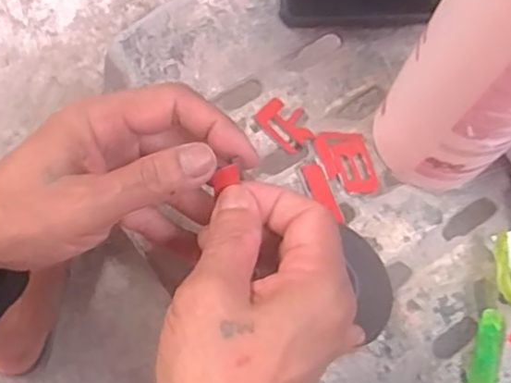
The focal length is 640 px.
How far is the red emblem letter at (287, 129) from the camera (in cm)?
43.5
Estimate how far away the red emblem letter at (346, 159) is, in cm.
43.2
